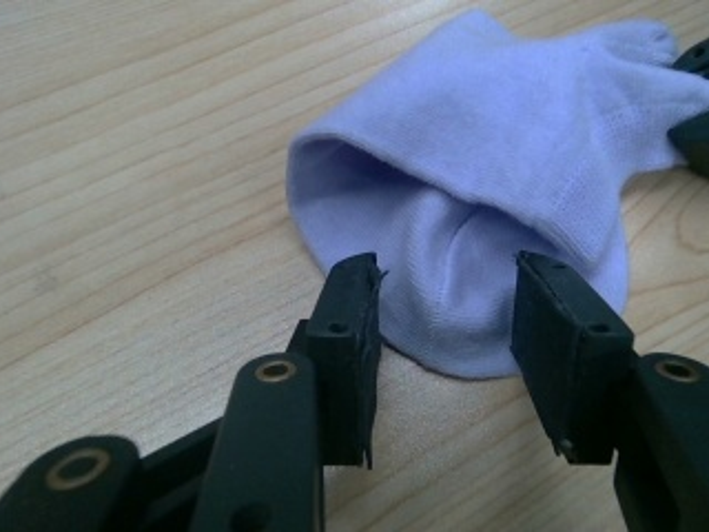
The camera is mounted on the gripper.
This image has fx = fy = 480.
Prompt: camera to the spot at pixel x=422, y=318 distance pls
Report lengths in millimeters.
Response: Around 93 millimeters.

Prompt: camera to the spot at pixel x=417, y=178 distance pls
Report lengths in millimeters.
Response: Around 91 millimeters.

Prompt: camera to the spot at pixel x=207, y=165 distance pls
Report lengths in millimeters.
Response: Around 137 millimeters.

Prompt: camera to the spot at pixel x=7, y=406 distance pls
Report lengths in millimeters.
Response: Around 113 millimeters.

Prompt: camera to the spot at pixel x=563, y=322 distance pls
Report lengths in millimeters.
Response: Around 70 millimeters.

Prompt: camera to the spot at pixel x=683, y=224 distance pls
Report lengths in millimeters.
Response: Around 120 millimeters.

